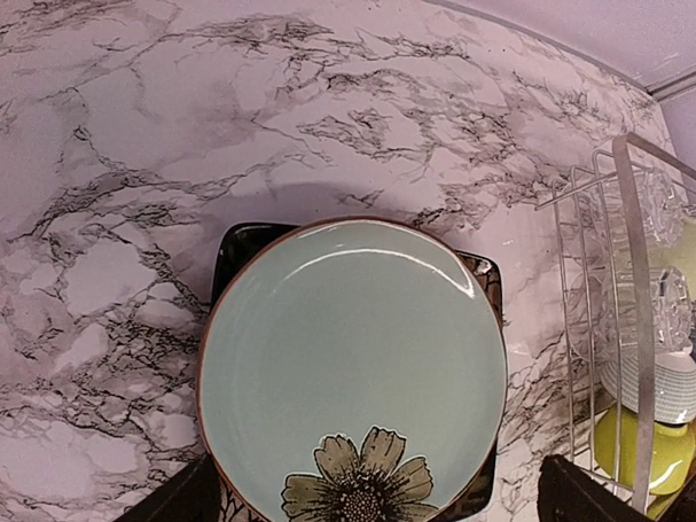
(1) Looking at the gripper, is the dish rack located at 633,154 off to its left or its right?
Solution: right
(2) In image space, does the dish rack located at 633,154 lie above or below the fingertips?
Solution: above
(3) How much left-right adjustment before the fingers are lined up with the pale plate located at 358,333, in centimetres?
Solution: left by 1.1 cm
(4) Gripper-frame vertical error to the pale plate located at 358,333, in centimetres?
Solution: down by 3.1 cm
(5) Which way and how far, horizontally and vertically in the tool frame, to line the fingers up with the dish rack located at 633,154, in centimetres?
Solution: right by 20.2 cm, then up by 7.9 cm
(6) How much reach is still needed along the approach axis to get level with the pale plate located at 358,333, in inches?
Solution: 5.1 in
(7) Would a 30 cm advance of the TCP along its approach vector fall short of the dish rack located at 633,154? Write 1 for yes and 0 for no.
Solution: 0
